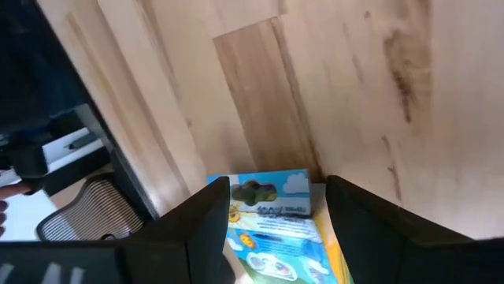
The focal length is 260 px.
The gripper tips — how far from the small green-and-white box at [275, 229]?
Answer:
Distance is 25 mm.
